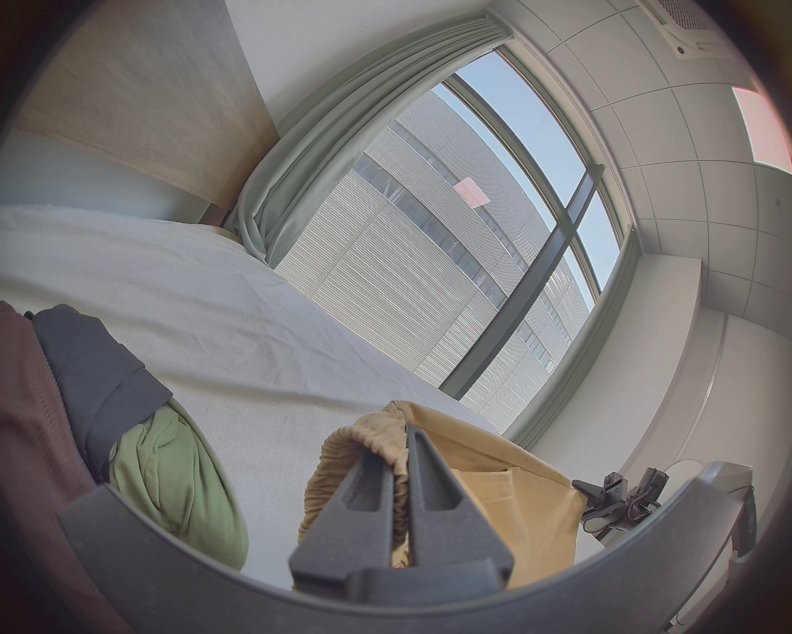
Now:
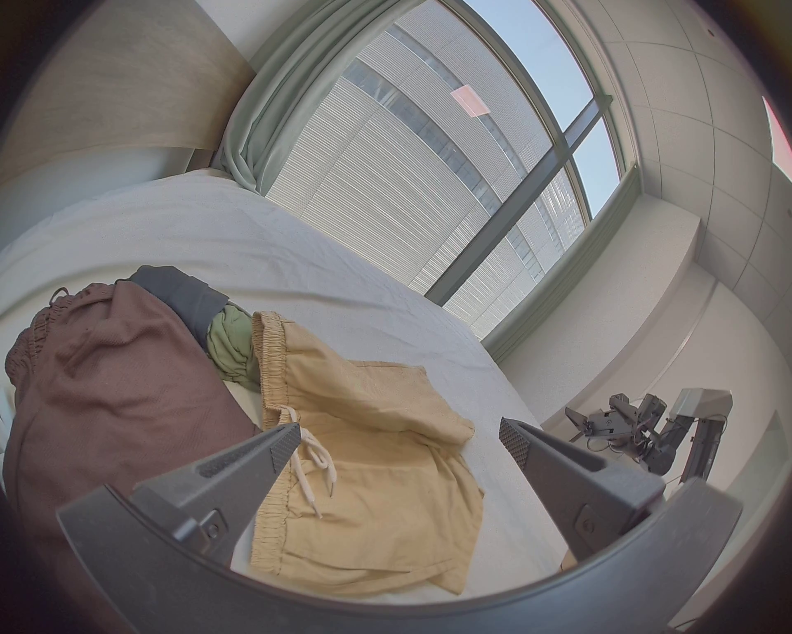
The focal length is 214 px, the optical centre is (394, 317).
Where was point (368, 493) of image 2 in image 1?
out of view
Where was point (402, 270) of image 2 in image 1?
[411, 367]
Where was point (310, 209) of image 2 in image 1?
[318, 292]
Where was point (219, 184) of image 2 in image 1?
[224, 244]
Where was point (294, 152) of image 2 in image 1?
[309, 231]
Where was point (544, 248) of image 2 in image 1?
[551, 337]
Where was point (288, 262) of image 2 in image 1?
[284, 349]
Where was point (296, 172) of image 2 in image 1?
[308, 251]
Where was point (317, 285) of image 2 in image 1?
[319, 384]
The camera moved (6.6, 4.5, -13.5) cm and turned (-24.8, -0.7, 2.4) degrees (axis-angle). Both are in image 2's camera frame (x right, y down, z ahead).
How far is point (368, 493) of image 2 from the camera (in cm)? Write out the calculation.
Match in image 1: out of view, so can't triangulate
Depth ≈ 23.3 cm
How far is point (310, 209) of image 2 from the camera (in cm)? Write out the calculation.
Match in image 1: (318, 292)
Lens distortion: too large to triangulate
Depth ≈ 107.3 cm
